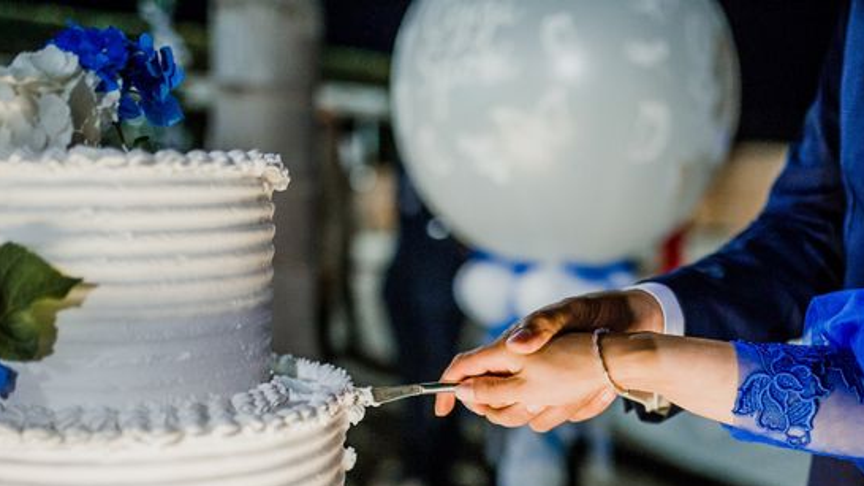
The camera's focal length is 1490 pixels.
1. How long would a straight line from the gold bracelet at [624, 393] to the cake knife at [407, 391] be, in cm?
18 cm
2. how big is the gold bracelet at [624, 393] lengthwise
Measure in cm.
9 cm
